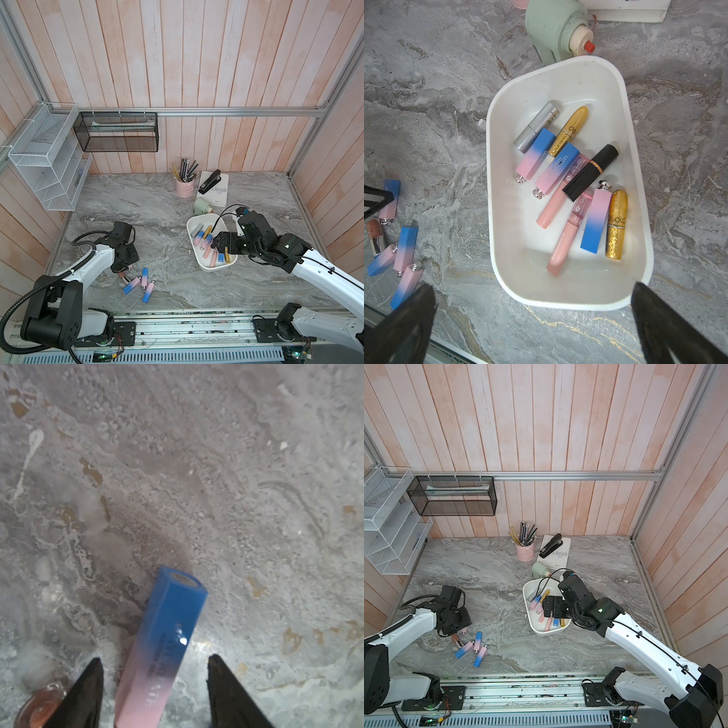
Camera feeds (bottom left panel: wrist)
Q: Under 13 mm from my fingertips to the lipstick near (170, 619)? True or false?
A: false
